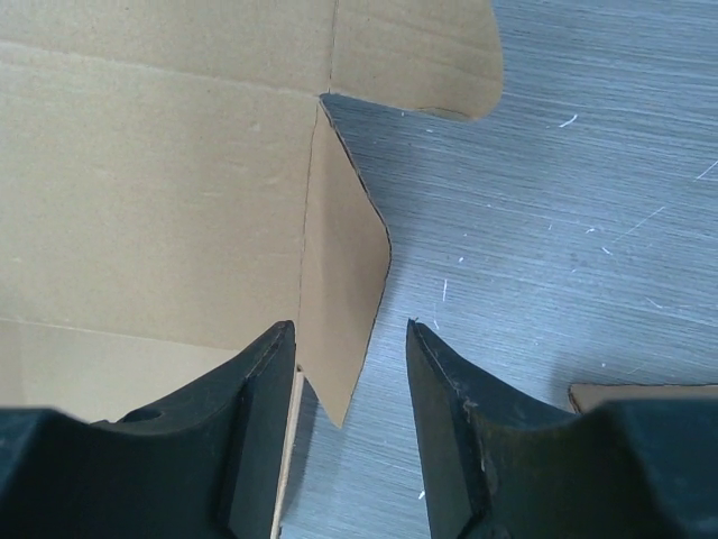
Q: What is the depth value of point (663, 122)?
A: 10.8 inches
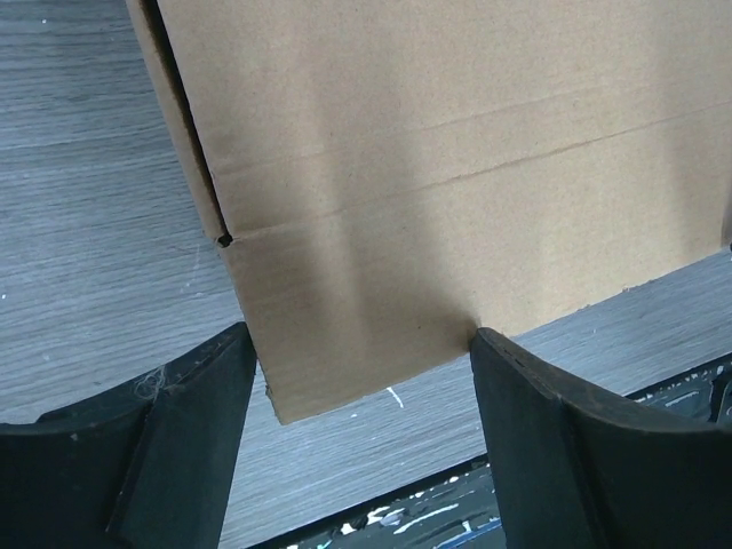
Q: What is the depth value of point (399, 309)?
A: 5.4 inches
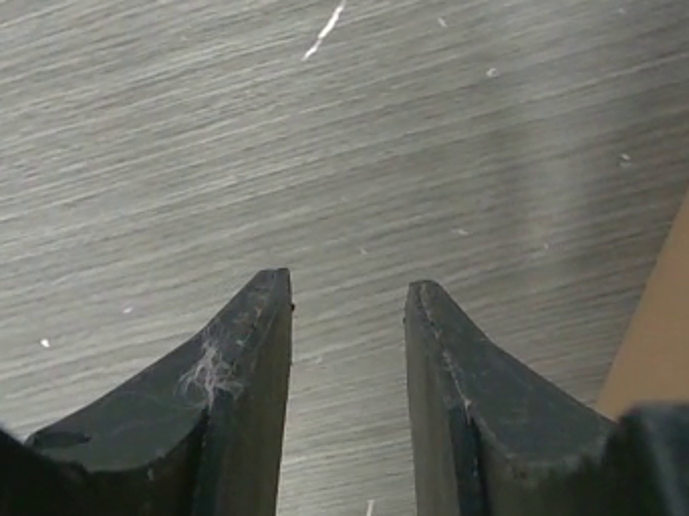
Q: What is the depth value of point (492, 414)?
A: 3.3 inches
